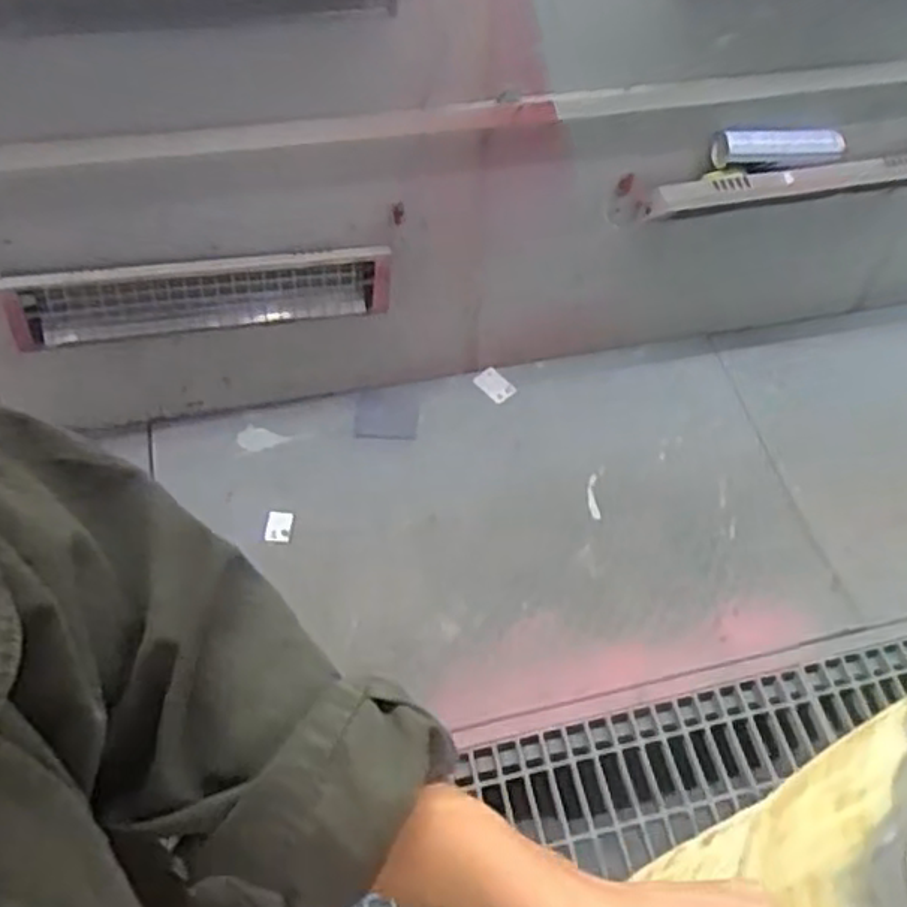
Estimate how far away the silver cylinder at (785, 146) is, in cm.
168.4
